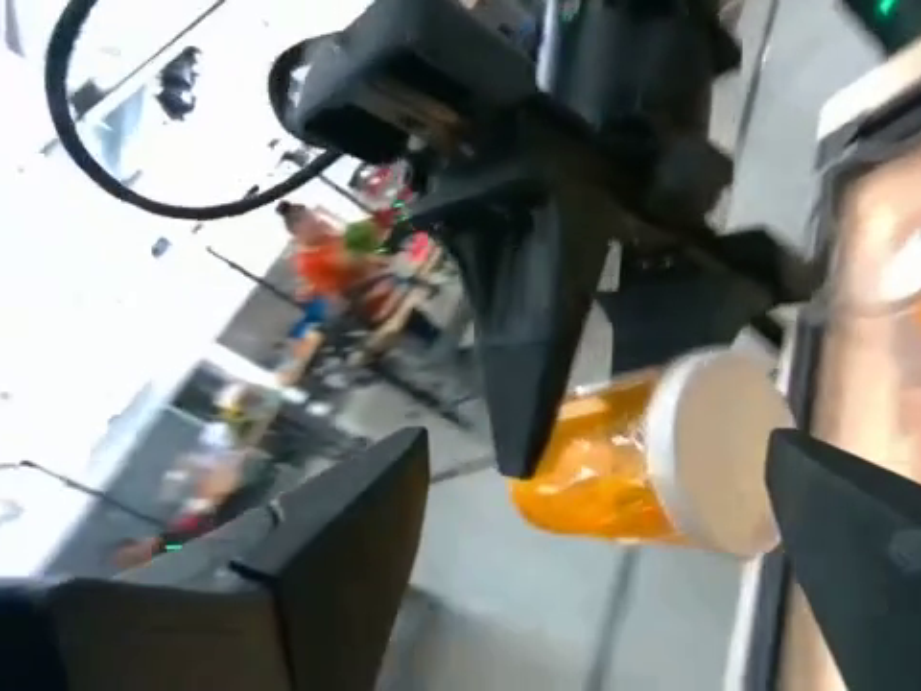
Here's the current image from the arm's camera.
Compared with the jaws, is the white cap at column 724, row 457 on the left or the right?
right

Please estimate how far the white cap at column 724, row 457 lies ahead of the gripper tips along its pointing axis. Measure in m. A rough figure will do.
0.02

